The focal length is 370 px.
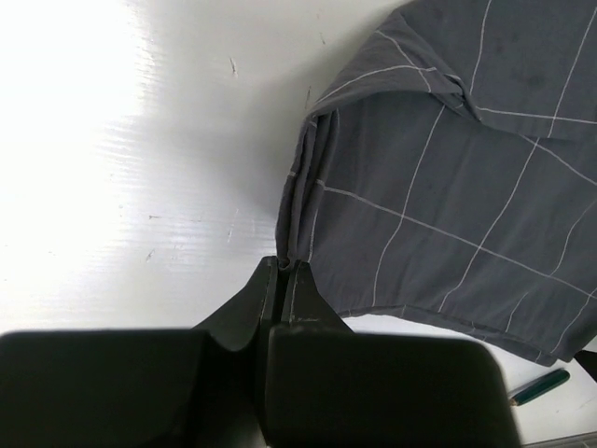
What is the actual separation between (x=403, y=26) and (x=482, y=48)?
0.201 ft

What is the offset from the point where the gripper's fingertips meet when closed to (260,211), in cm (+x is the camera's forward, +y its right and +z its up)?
(8.2, -1.8, 2.7)

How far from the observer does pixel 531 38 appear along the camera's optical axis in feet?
0.763

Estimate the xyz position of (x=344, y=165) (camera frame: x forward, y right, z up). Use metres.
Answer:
(0.232, 0.029, 0.039)

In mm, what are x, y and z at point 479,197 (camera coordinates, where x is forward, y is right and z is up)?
(278, 138, 23)

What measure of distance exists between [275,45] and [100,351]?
0.193 metres

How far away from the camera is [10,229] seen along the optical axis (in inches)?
7.60

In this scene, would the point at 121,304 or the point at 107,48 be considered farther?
the point at 121,304

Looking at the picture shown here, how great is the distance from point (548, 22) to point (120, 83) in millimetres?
260

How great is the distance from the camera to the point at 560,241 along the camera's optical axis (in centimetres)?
32.7

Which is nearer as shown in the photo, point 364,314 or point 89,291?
point 89,291

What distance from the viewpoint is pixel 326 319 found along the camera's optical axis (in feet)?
0.282

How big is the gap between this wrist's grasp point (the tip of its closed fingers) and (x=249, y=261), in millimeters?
100

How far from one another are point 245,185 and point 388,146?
9.5cm

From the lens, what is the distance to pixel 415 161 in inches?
9.76

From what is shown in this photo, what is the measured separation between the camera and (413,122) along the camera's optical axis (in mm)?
236

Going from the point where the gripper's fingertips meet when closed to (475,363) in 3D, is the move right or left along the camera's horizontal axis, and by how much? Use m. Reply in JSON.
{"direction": "right", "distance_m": 0.022}

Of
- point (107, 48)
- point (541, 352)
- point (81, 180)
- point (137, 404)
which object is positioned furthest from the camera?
point (541, 352)

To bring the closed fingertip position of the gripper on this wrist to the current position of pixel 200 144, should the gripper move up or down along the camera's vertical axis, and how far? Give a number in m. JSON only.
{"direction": "up", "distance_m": 0.063}

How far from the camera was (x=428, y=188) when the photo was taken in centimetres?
26.0

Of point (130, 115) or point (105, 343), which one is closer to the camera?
point (105, 343)

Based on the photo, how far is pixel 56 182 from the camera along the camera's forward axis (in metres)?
0.190

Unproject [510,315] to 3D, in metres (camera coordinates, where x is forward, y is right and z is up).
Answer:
(0.352, 0.206, -0.085)

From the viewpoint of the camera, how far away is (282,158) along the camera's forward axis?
0.721 ft

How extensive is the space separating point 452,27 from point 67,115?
0.217 metres

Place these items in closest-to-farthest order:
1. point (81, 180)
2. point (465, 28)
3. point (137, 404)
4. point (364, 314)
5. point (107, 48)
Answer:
1. point (137, 404)
2. point (107, 48)
3. point (81, 180)
4. point (465, 28)
5. point (364, 314)

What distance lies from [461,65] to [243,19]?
0.134 metres
